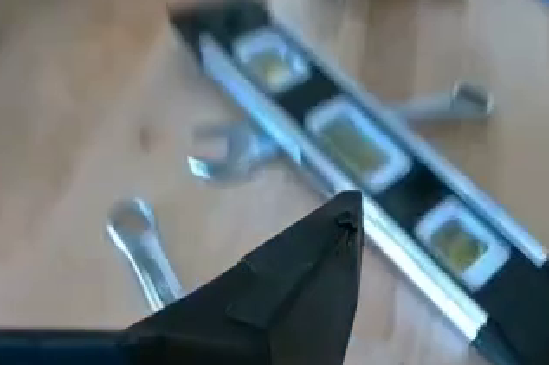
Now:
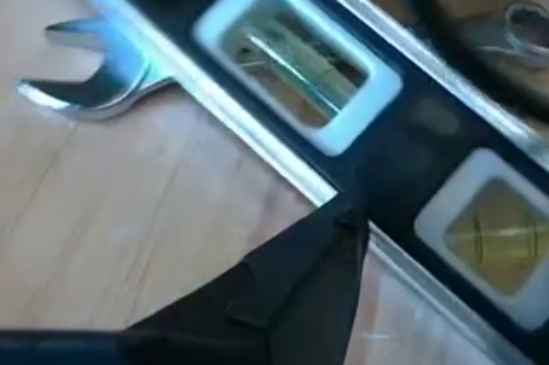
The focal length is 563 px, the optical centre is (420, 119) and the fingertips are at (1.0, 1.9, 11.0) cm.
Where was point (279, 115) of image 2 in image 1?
[345, 174]
